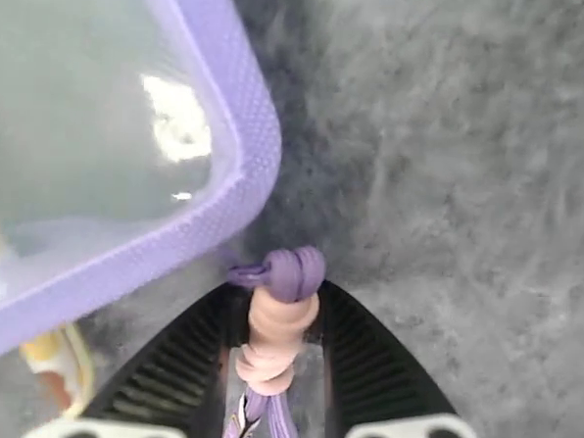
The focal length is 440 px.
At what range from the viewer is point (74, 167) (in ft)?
0.358

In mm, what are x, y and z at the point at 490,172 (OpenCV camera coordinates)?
(47, -11, 103)

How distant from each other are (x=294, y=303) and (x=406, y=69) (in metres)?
0.061

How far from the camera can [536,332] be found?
0.125m

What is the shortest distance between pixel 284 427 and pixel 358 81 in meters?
0.108

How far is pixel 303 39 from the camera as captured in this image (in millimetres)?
92

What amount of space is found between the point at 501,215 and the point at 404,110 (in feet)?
0.122

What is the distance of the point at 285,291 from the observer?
0.359 feet

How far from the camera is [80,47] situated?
0.314 feet

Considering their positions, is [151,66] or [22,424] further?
[22,424]

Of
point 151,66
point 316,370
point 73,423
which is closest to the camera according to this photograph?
point 73,423

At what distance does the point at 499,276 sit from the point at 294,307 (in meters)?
0.055

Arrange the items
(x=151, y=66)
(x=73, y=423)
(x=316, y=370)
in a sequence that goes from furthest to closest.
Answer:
1. (x=316, y=370)
2. (x=151, y=66)
3. (x=73, y=423)

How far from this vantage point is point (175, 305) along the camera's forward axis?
128 millimetres

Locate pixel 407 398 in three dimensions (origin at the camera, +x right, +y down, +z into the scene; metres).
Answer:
(0.022, 0.035, 0.085)

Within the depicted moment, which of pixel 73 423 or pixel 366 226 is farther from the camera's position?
pixel 366 226

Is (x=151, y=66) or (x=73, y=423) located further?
(x=151, y=66)

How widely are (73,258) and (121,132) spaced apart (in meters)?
0.040

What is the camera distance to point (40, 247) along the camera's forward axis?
0.121 metres

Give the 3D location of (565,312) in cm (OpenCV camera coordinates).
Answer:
(7.6, 2.6, 12.1)

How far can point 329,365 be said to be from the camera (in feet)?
0.323

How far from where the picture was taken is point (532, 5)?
8.6 cm

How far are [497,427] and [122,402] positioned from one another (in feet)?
0.399
